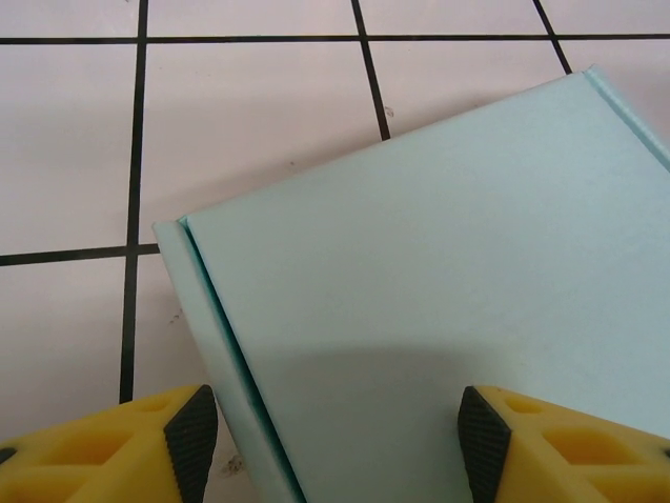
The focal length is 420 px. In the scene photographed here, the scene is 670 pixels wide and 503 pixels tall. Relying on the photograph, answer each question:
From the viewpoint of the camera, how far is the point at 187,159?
161 mm

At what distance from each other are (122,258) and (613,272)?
153 mm

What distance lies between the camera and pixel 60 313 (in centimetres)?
13.3

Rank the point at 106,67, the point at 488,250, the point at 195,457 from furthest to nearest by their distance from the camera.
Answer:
the point at 106,67, the point at 488,250, the point at 195,457

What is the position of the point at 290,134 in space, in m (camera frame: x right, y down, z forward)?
(-0.018, -0.048, 0.171)

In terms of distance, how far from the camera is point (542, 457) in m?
0.062

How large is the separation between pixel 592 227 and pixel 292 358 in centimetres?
9.2

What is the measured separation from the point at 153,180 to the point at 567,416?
148mm

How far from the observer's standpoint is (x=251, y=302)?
0.334ft

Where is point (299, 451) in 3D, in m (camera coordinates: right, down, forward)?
(-0.008, 0.043, 0.088)

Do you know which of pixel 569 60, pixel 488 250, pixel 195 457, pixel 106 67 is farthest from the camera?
pixel 569 60

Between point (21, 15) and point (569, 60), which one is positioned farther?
point (569, 60)

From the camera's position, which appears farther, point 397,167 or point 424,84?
point 424,84

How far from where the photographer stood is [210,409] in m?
0.091

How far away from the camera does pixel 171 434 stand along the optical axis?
72mm

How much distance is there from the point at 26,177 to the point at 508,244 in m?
0.166

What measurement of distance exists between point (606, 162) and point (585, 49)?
11.9 centimetres

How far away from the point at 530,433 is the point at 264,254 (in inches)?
2.76

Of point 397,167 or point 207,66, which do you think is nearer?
point 397,167

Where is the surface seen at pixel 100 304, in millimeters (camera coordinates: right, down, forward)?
(-78, 18, 136)

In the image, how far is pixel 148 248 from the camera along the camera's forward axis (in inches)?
5.72

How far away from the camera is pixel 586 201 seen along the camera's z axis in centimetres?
12.2

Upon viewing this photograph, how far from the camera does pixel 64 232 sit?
14.4 cm
